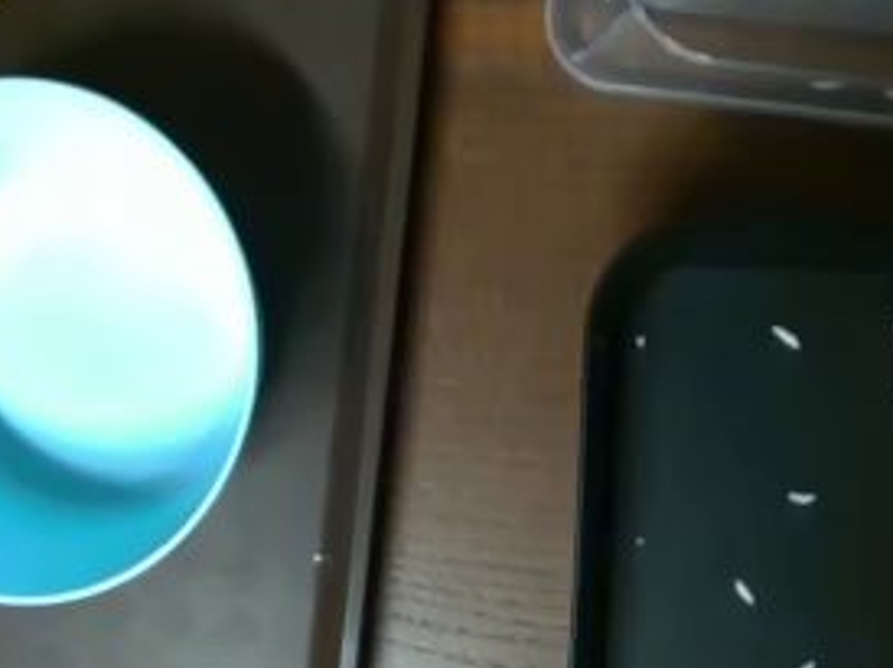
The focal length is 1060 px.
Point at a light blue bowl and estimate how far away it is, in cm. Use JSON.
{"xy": [17, 291], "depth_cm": 28.7}
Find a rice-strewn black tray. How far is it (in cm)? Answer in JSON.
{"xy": [741, 421], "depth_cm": 25.0}
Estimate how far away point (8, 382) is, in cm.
29.1
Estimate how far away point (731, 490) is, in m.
0.251
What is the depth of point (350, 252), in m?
0.269
